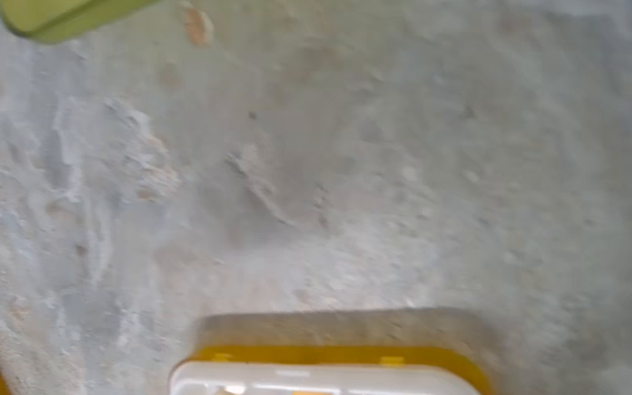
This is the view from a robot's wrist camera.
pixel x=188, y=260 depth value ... 134 millimeters.
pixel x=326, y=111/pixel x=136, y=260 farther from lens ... Pixel x=136, y=260.
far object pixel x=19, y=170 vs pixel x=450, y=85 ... Pixel x=19, y=170.
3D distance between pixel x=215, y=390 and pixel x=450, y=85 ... 112 millimeters.
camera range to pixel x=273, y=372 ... 119 millimeters.
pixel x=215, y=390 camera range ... 135 millimeters.
